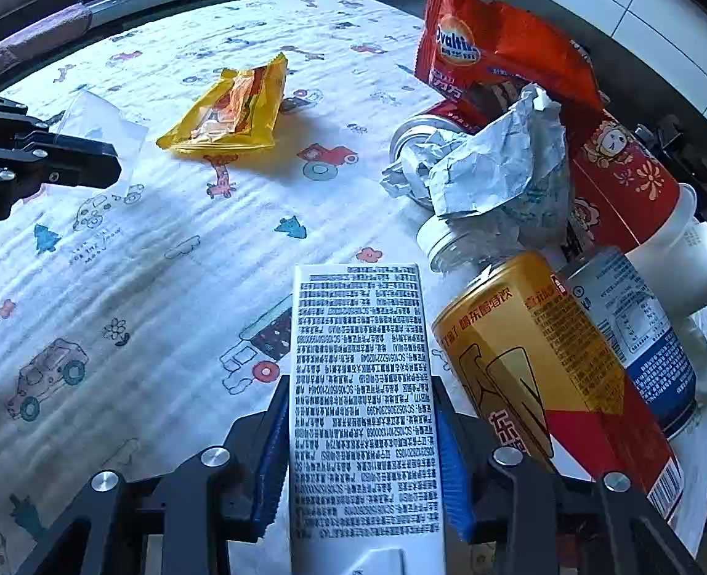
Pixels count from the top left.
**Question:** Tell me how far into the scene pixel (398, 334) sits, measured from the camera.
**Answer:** Around 108 mm

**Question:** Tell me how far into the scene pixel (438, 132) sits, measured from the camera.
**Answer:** Around 173 mm

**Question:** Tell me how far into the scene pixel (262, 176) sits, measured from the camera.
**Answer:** Around 226 mm

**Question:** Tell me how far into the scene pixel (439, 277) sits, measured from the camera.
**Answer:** Around 211 mm

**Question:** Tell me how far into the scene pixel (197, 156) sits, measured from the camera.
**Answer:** Around 226 mm

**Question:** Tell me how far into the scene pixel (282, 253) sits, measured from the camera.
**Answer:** Around 198 mm

